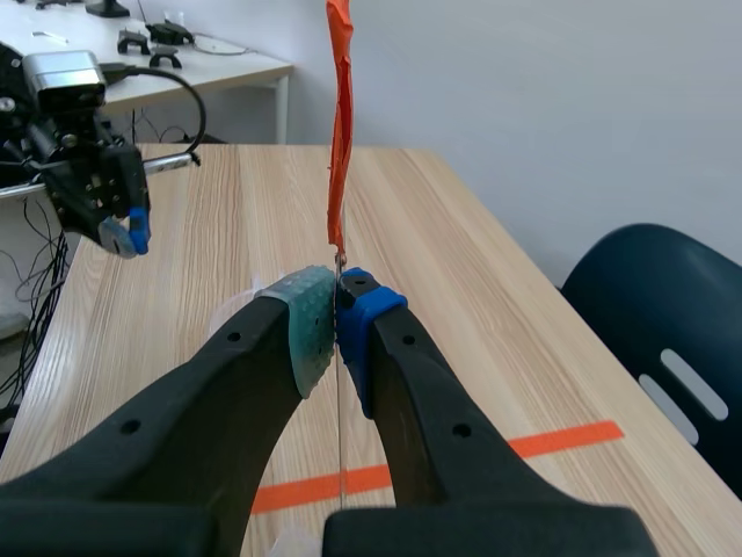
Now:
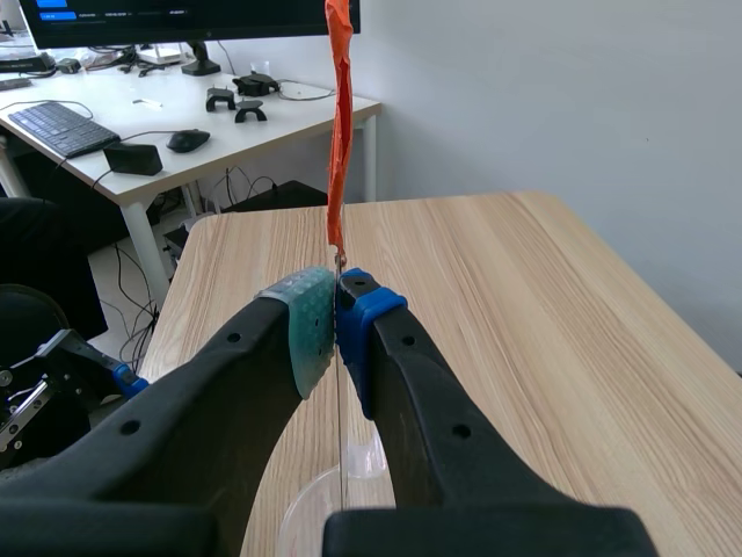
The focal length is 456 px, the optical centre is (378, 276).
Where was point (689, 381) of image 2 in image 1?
[509, 276]
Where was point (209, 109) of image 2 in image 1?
[120, 51]
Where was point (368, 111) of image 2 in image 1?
[280, 72]
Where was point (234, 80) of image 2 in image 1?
[147, 26]
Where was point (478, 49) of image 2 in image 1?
[380, 24]
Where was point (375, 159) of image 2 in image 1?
[285, 118]
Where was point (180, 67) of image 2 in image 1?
[84, 6]
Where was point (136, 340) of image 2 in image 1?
[32, 283]
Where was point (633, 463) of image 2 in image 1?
[462, 320]
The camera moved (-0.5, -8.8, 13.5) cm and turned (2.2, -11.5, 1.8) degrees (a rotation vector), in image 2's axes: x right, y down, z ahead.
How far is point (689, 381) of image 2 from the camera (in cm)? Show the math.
Match in image 1: (509, 276)
Lens distortion: small
Corrected for the turn = (509, 276) rotated by (-2.2, 11.5, -1.8) degrees = (616, 288)
Parallax in y = 288 - 381 = -93 px
Pixels from centre = 288 - 276 = 12 px
Depth = (focal length * move down - pixels from centre * move ahead) / parallax = (456 * (-8.8) - 12 * 13.5) / (-93) = (-4012.8 - 162) / (-93) = -4174.8 / (-93) = 44.9 cm
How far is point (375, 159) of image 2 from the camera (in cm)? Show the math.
Match in image 1: (285, 118)
Lens distortion: small
Corrected for the turn = (285, 118) rotated by (-2.2, 11.5, -1.8) degrees = (374, 142)
Parallax in y = 142 - 159 = -17 px
Pixels from centre = 142 - 276 = -134 px
Depth = (focal length * move down - pixels from centre * move ahead) / parallax = (456 * (-8.8) - (-134) * 13.5) / (-17) = (-4012.8 - (-1809)) / (-17) = -2203.8 / (-17) = 129.6 cm
